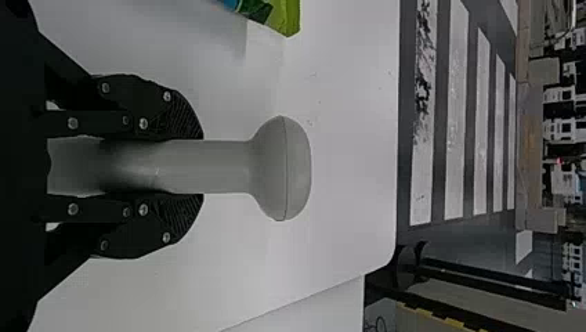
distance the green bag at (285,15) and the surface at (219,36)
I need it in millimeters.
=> ~65 millimeters.
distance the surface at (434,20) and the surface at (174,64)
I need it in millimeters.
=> ~2934 millimeters.
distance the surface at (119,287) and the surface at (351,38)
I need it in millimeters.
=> ~402 millimeters.
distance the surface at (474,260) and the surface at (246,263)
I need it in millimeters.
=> ~3964 millimeters.
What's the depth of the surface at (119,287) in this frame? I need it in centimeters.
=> ~22.1 centimeters.
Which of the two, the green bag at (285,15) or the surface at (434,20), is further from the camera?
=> The surface at (434,20).
